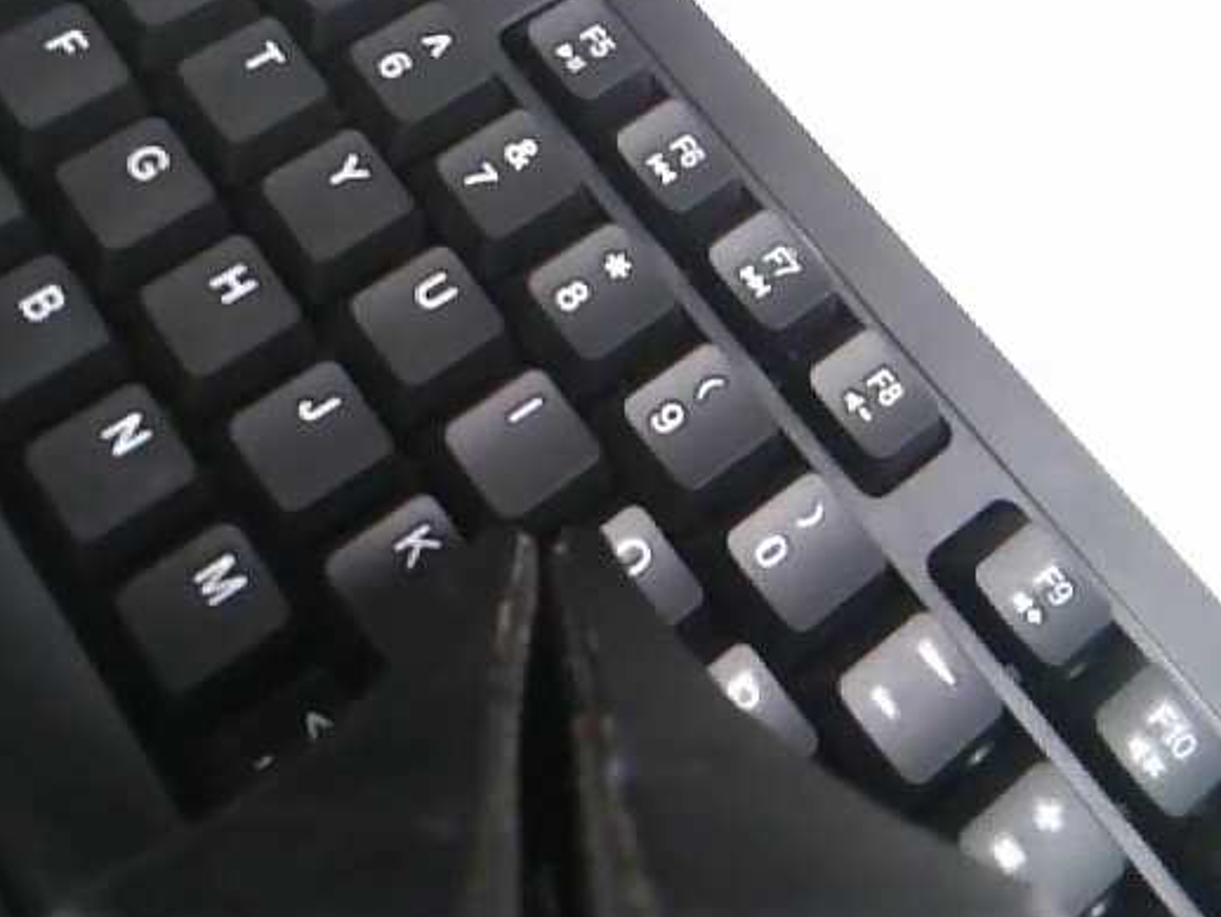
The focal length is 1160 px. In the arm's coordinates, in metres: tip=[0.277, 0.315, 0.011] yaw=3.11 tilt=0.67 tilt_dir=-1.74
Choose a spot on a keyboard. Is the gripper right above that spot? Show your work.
Keyboard: at (279, 210)
Where the gripper would land: (529, 677)
Offset right in the image ~ -0.031 m
Offset up in the image ~ 0.053 m
Image right, in the arm's axes = (cos(yaw), sin(yaw)) = (cos(3.11), sin(3.11)) = (-1.000, 0.032)
Image up, in the arm's axes = (-sin(yaw), cos(yaw)) = (-0.032, -1.000)
Move = offset right * image right + offset up * image up = -0.031 * (-1.000, 0.032) + 0.053 * (-0.032, -1.000) = (0.029, -0.054) m
New position = tip + move = (0.277, 0.315) + (0.029, -0.054) = (0.306, 0.261) m
Length of the move = sqrt(0.029**2 + (-0.054)**2) = 0.061 m
Lined up (within 0.02 m)? 0.061 >= 0.02, so no
